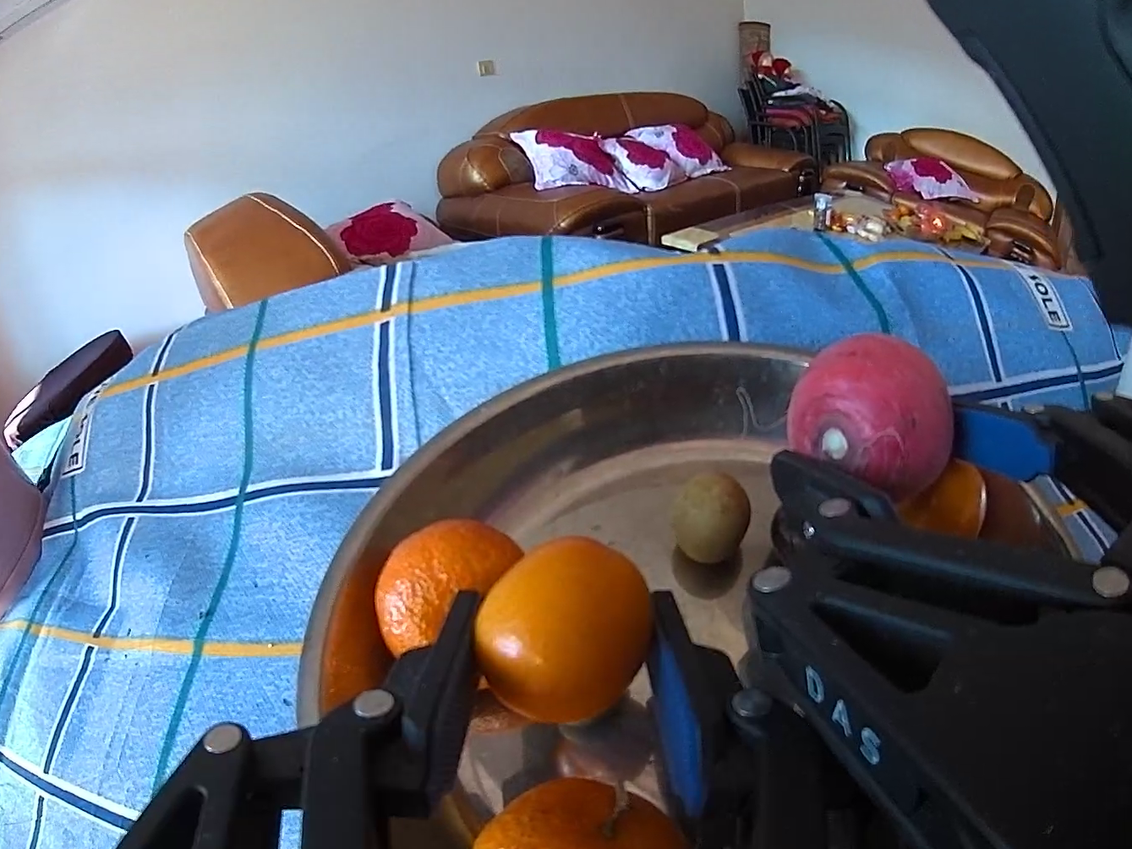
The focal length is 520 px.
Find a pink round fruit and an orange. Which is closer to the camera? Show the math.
Pink round fruit: at (872, 400), depth ~ 11.5 cm
Orange: at (562, 629), depth ~ 9.1 cm
Depths: 9.1 < 11.5
Closer: orange
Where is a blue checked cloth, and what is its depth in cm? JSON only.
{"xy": [210, 480], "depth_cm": 22.0}
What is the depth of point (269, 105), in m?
1.513
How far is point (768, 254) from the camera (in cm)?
21.6
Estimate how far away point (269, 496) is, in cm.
21.0
